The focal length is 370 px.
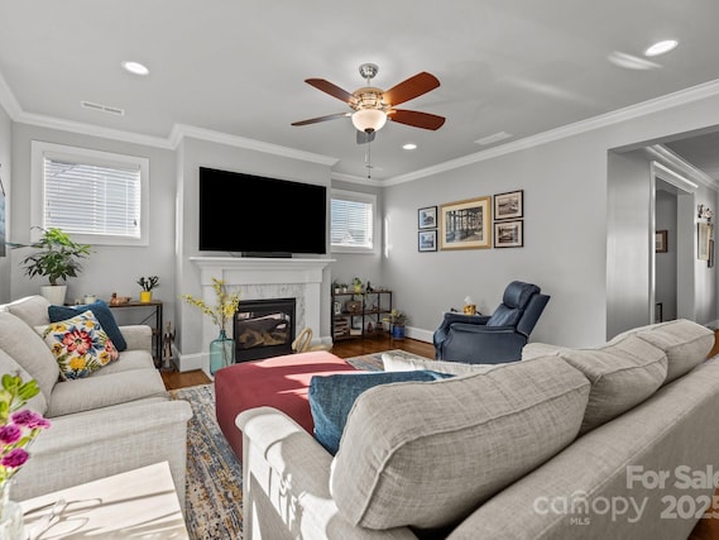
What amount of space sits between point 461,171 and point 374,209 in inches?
65.1

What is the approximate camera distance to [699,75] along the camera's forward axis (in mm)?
2838

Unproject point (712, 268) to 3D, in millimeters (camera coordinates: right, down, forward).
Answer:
(6208, -23, 6718)

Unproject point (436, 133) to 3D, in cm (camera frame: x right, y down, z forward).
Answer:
(83, -147, 404)

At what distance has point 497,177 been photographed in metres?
4.61

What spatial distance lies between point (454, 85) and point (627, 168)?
228 centimetres

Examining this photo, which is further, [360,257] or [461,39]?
[360,257]

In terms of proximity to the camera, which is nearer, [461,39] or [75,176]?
[461,39]

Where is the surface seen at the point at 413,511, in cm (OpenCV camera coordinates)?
(10, 43, 68)

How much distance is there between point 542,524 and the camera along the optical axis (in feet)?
2.10

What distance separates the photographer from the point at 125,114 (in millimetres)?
3515

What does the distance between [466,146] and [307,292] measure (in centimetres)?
264

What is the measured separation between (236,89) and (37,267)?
8.35 feet

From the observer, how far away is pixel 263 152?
4416mm

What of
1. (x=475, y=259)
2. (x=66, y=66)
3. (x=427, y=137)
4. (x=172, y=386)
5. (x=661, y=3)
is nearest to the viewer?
(x=661, y=3)

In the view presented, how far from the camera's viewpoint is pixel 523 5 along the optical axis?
6.88 feet

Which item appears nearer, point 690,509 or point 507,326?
point 690,509

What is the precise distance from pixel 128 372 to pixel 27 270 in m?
2.40

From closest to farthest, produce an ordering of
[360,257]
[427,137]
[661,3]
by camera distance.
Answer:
[661,3]
[427,137]
[360,257]

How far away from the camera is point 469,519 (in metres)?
0.66

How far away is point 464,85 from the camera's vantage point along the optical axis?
3001 mm

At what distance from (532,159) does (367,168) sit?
223 cm

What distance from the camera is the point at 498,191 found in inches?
181
